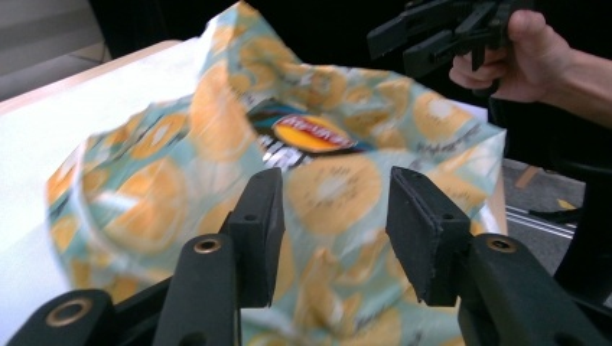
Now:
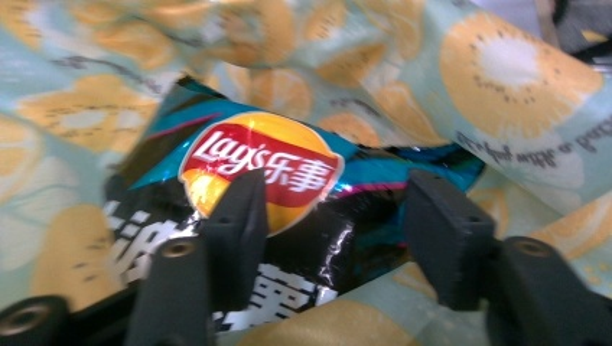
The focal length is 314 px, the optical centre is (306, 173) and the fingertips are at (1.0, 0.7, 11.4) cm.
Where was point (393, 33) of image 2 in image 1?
[394, 107]
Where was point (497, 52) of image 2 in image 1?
[437, 105]
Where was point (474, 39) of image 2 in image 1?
[428, 100]
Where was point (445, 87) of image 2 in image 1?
[414, 121]
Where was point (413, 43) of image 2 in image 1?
[402, 108]
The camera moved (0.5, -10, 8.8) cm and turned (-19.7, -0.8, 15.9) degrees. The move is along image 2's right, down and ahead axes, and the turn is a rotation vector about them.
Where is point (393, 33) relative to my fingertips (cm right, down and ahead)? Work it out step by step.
Match in image 1: (394, 107)
Lens distortion: small
Without the rotation = (394, 107) rotated by (19.7, 0.8, -15.9) degrees = (372, -47)
Shift in y = -47 - 33 = -80 px
Pixels from centre = -47 - 173 = -220 px
Depth = (focal length * move down - pixels from centre * move ahead) / shift = (314 * (-10) - (-220) * 8.8) / (-80) = (-3140 - (-1936)) / (-80) = -1204 / (-80) = 15.1 cm
Right of the camera = (x - centre x) * depth / focal length = (393 - 306) * 15.1 / 314 = 4.2 cm
Down from the camera = (y - centre y) * depth / focal length = (33 - 173) * 15.1 / 314 = -6.7 cm
From the fingertips = (right, down, depth) - fingertips = (4.2, -6.7, 15.1) - (1.0, 0.7, 11.4) = (3.2, -7.4, 3.7) cm
Between the fingers? no
